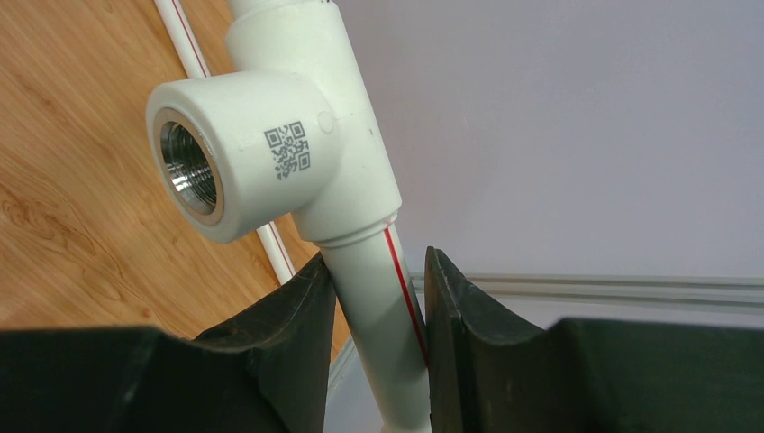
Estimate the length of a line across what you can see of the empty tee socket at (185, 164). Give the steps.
Physical size: about 2.4 cm
Edge pixels: (167, 122), (208, 214)
Apparent size = sqrt((208 - 167)^2 + (214 - 122)^2) = 101 px
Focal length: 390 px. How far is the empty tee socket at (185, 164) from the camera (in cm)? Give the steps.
Distance from the camera = focal length * physical size / apparent size = 390 * 2.4 / 101 = 9.3 cm
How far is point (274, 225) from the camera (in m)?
0.519
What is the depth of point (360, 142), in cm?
10.8
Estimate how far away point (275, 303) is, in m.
0.093
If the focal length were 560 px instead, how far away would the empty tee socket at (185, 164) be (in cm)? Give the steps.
Distance from the camera = focal length * physical size / apparent size = 560 * 2.4 / 101 = 13.3 cm
